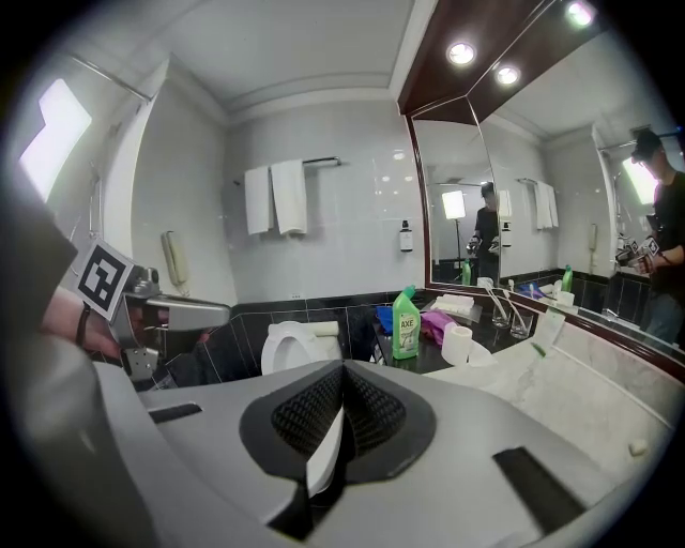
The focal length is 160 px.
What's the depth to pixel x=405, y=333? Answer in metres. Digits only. 0.455
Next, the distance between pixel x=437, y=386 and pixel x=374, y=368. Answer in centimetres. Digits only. 4.1
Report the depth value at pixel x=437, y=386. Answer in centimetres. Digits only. 6.7
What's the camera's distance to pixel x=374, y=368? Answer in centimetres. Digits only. 9.7
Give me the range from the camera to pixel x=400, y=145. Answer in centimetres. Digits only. 76.9
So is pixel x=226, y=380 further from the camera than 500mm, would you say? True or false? True
